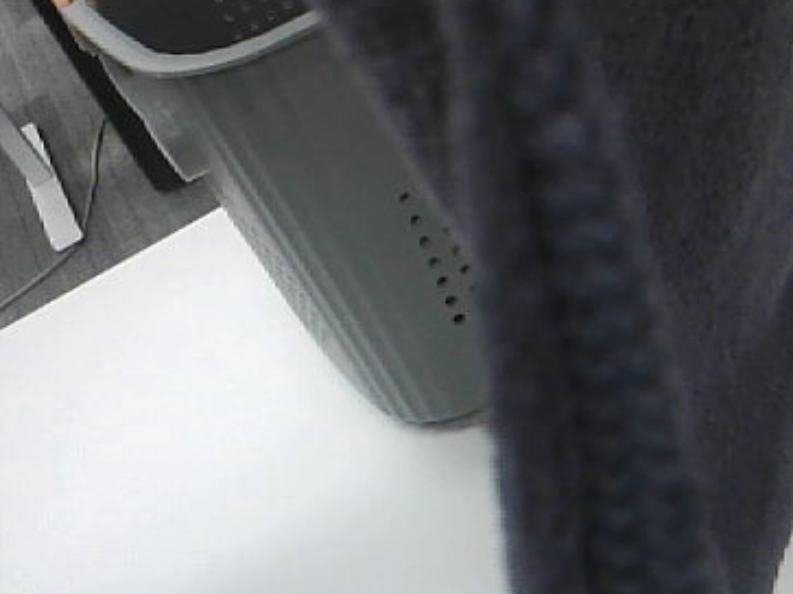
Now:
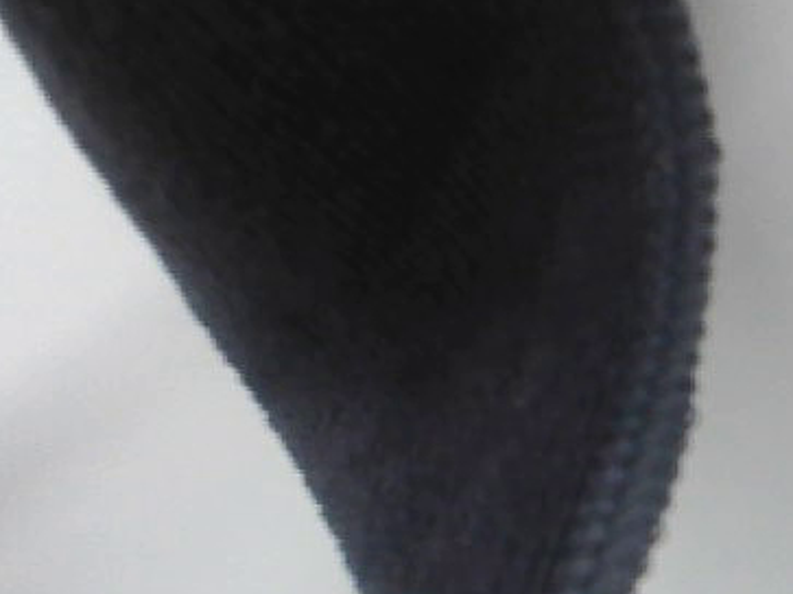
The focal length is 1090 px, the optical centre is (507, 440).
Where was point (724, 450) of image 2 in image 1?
out of view
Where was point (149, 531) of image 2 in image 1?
out of view
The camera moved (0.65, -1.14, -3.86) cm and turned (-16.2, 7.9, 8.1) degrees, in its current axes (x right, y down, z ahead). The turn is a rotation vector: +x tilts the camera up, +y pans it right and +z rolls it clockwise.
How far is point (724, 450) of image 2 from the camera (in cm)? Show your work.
Same point in image 1: out of view, so can't triangulate
Depth ≈ 38.7 cm
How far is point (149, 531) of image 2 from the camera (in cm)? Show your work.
Same point in image 1: out of view, so can't triangulate
Depth ≈ 43.3 cm
